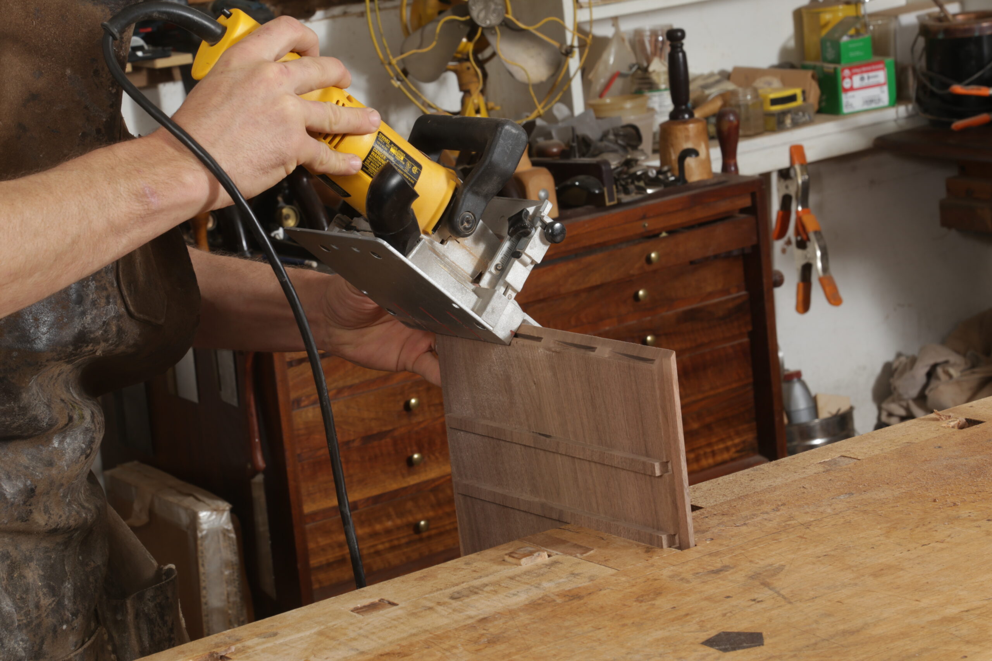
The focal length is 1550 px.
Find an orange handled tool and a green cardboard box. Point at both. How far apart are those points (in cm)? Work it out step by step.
Orange handled tool: pixel (803, 232), depth ≈ 209.3 cm
Green cardboard box: pixel (855, 85), depth ≈ 219.8 cm
Gap across the image ≈ 23.5 cm
Depth gap = 219.8 - 209.3 = 10.5 cm
Straight-line distance = √(gap across the image² + depth gap²) = √(23.5² + 10.5²) = 25.7 cm
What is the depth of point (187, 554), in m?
1.751
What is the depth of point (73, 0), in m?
1.191
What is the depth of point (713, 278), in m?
1.902
